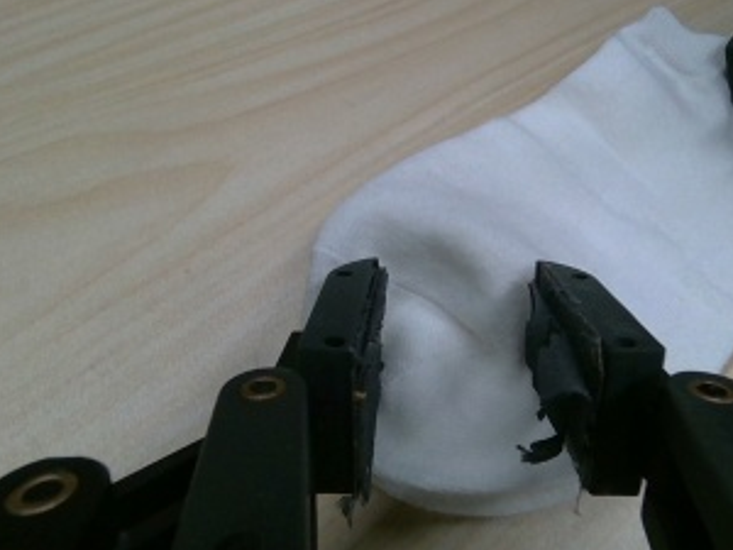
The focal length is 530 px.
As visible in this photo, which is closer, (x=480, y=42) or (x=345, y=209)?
(x=345, y=209)

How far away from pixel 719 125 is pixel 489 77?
0.071 meters

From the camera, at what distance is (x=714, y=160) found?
142 mm

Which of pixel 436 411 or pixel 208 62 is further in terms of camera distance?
pixel 208 62

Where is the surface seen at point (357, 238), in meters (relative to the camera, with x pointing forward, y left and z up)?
(0.103, 0.001, 0.007)

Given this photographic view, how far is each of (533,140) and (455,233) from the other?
1.84 inches

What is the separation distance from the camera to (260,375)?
2.79 inches

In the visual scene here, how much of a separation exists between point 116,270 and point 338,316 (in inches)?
2.61

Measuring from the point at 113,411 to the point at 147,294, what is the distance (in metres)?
0.025

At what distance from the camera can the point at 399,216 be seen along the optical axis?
102 millimetres

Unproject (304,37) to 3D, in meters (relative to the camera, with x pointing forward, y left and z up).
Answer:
(0.165, 0.019, 0.073)

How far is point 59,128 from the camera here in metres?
0.139

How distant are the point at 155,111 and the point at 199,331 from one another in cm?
6.5

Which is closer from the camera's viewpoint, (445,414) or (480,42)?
(445,414)

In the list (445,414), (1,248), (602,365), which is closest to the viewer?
(602,365)

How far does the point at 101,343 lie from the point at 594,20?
188mm

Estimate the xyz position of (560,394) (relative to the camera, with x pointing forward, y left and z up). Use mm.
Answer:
(73, -27, -17)

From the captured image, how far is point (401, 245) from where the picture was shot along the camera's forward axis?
10.2 cm

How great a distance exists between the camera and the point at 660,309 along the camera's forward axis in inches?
4.22

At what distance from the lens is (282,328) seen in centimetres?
11.7

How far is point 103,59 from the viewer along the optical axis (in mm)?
152

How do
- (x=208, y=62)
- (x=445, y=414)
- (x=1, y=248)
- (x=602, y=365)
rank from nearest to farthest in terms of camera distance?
(x=602, y=365) → (x=445, y=414) → (x=1, y=248) → (x=208, y=62)

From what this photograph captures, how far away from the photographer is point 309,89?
0.506ft
